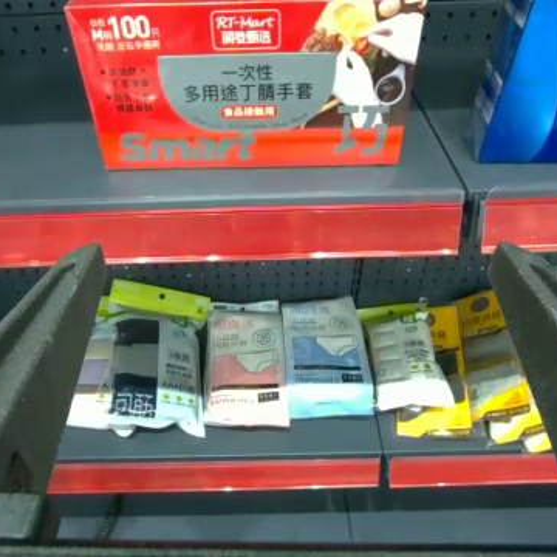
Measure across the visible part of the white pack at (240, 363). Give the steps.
True size ≈ 11.3 cm
Opposite edges: (208, 363), (283, 363)
Apparent size = 283 − 208 = 75 px
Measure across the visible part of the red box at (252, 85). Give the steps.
True size ≈ 23.7 cm
Opposite edges: (85, 85), (410, 85)
Apparent size = 410 − 85 = 325 px
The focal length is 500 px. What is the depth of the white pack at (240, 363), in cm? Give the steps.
Distance = focal length × true size ÷ apparent size = 500 × 11.3 ÷ 75 = 75.3 cm
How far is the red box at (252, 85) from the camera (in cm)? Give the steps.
Distance = focal length × true size ÷ apparent size = 500 × 23.7 ÷ 325 = 36.5 cm
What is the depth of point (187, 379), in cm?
74.4
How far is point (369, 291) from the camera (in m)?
0.86
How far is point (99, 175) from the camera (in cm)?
41.0
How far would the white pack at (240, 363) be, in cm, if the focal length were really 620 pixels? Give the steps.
Distance = focal length × true size ÷ apparent size = 620 × 11.3 ÷ 75 = 93.4 cm
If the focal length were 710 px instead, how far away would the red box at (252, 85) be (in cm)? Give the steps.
Distance = focal length × true size ÷ apparent size = 710 × 23.7 ÷ 325 = 51.8 cm
